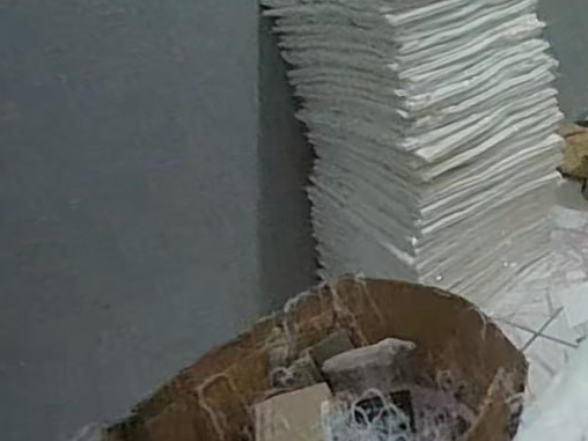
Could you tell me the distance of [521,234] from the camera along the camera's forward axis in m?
1.167

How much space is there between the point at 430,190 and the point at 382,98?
150mm

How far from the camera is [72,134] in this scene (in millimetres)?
1105

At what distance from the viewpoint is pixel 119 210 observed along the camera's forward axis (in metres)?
1.122

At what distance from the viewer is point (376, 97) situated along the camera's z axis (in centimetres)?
100.5

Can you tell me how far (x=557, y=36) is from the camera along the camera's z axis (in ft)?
6.199

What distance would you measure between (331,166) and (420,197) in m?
0.215

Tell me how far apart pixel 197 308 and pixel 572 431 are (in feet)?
2.724

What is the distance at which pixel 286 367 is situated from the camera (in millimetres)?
747

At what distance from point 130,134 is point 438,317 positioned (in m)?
0.666

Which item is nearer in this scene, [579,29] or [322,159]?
[322,159]

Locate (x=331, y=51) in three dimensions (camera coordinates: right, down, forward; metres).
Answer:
(0.057, -0.254, 1.045)

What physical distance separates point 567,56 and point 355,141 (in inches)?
44.80

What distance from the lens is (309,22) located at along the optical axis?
1.038 meters

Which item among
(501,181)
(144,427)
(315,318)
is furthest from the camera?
(501,181)

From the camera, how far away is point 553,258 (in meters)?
1.226

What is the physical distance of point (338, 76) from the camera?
1061mm

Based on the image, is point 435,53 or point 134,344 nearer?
point 435,53

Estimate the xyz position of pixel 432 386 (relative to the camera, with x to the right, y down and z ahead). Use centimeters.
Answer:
(14.5, 17.1, 73.4)

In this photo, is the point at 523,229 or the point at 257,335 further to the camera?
the point at 523,229

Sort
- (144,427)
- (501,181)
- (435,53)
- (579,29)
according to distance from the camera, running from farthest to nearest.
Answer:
(579,29)
(501,181)
(435,53)
(144,427)

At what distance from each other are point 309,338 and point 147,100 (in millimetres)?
623

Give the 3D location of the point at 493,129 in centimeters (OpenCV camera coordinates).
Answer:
(31.5, -14.3, 106.6)
